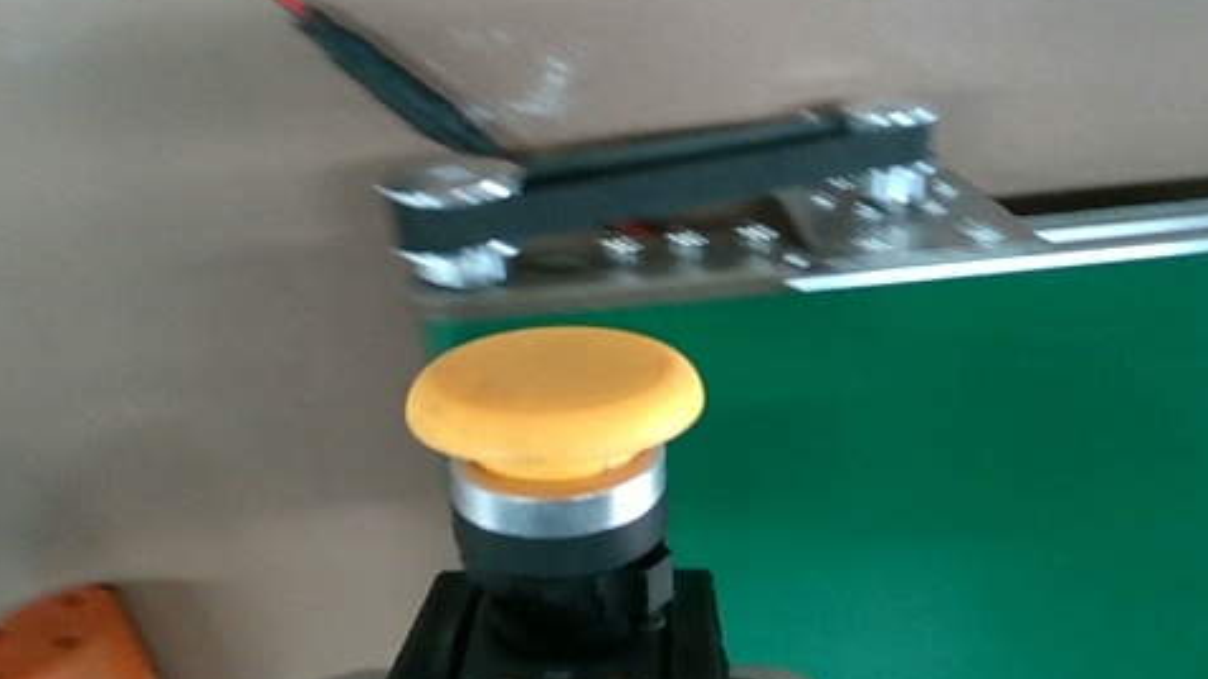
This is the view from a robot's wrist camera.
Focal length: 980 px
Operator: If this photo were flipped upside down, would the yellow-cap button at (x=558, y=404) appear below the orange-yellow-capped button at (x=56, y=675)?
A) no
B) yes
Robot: B
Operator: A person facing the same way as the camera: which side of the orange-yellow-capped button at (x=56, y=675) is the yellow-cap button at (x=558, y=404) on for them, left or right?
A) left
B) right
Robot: B
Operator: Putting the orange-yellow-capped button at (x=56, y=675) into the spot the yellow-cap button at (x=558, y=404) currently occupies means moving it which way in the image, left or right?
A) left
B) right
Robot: B
